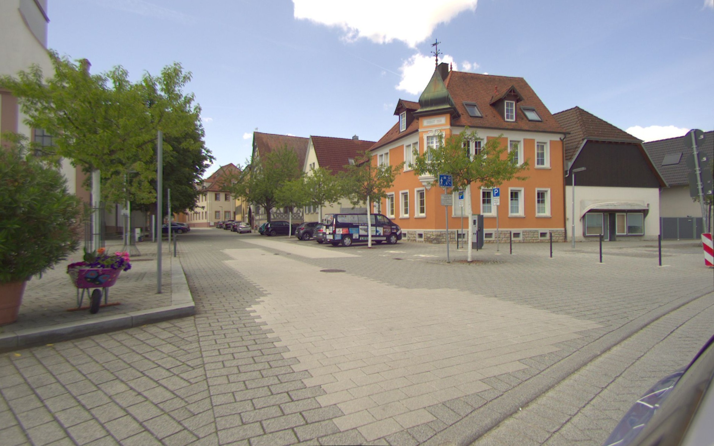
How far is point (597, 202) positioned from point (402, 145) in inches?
573

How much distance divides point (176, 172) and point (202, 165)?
36.0 ft

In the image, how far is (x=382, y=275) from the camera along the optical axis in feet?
32.0

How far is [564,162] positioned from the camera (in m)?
26.4

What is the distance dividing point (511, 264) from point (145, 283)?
35.7ft

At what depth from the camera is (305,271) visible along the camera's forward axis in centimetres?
1055

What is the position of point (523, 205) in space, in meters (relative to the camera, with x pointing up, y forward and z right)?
(0.89, 25.70, 11.89)

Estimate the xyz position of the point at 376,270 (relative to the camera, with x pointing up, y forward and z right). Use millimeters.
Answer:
(-1488, 11157, 717)

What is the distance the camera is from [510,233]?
25.2 metres

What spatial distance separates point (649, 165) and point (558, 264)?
2297cm

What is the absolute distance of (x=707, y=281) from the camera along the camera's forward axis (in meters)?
8.83

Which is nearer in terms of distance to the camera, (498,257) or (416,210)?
(498,257)

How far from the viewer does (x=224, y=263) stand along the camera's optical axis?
41.9 feet

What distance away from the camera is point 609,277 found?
31.4 ft

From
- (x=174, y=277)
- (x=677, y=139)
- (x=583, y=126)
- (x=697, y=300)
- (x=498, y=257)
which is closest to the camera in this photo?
(x=697, y=300)

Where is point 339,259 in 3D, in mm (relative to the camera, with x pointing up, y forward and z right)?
(-1547, 14388, -503)

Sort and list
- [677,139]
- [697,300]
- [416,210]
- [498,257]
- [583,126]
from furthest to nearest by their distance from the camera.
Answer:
[677,139]
[583,126]
[416,210]
[498,257]
[697,300]

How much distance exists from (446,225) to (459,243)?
6.02ft

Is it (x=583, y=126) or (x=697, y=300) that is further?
(x=583, y=126)

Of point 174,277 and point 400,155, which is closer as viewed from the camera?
point 174,277

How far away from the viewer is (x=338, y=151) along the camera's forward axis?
46356 mm

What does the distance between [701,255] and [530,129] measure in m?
13.4

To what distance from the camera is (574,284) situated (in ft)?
27.7
